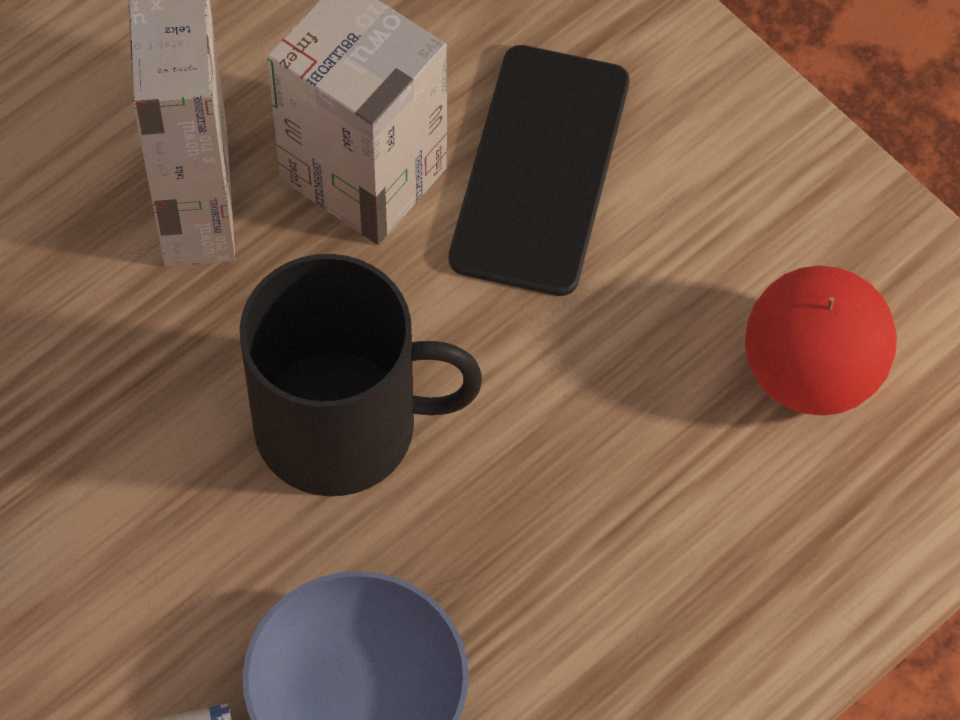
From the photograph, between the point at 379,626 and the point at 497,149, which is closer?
the point at 379,626

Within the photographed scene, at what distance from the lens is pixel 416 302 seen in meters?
1.532

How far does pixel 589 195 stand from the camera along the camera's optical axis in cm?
155.5

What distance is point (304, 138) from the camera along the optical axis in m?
1.500

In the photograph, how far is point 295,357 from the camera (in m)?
1.504

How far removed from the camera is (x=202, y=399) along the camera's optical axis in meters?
1.503

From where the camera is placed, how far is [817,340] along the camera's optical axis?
4.734 feet

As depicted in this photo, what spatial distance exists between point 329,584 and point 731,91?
0.394 m

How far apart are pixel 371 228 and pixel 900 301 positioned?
301mm

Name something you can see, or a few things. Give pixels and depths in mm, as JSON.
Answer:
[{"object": "box", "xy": [182, 128], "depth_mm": 1410}]

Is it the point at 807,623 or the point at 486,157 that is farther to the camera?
the point at 486,157

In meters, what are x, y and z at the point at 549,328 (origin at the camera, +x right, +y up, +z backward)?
(0.039, 0.018, -1.525)

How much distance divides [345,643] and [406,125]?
280 mm

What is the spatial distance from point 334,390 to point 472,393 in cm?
9.4

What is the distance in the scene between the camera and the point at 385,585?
1.429m

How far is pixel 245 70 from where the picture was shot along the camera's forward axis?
1599 millimetres

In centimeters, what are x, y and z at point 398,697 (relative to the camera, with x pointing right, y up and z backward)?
(-4.3, -17.6, -142.3)
